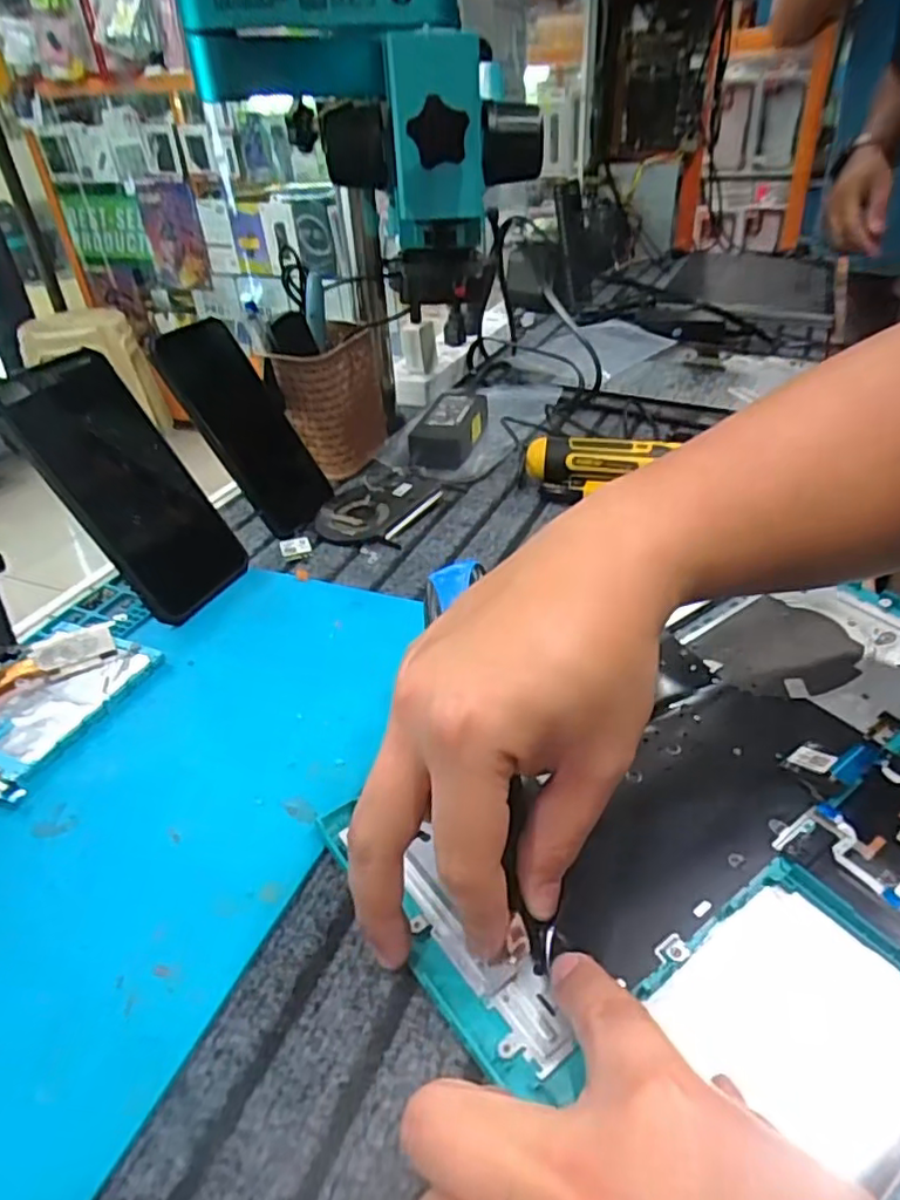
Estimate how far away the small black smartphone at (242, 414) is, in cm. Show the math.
Edge pixels: (177, 328), (311, 524)
True size across the view ≈ 17.9 cm
Size in pixels = √((311 − 177)² + (524 − 328)²) = 237 px
Focal length ≈ 710 px
Distance from the camera = focal length × true size / size in pixels = 710 × 17.9 / 237 = 53.6 cm
